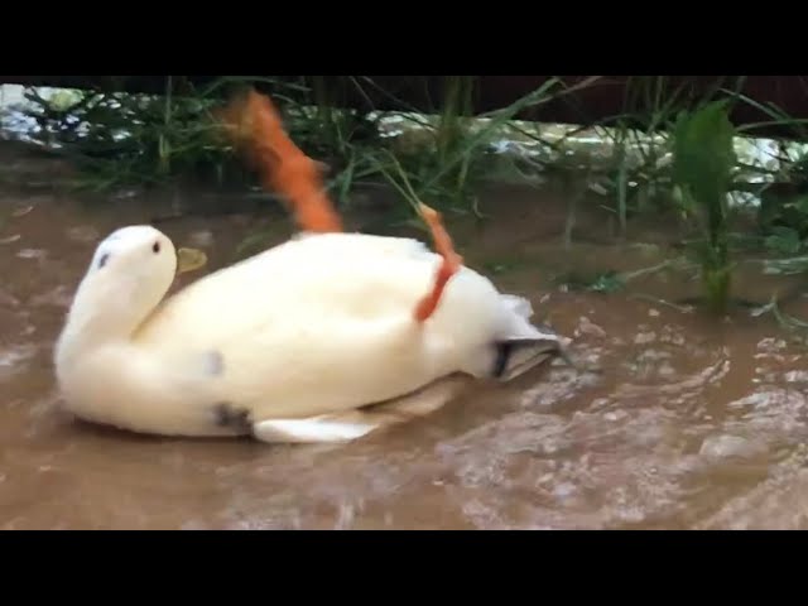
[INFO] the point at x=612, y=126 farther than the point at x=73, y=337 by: 0.83 m.
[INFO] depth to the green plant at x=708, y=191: 2.31 m.
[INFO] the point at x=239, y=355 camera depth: 2.06 m.
